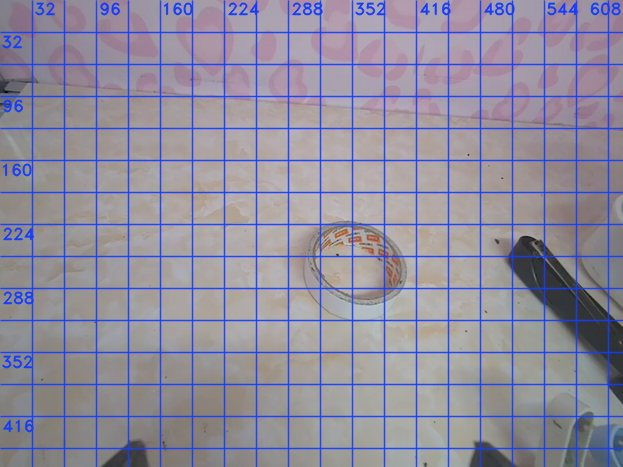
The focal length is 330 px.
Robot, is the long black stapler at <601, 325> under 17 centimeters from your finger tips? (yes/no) no
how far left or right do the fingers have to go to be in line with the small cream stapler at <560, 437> 15.7 centimeters right
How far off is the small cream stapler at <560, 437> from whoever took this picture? 19.9 centimeters
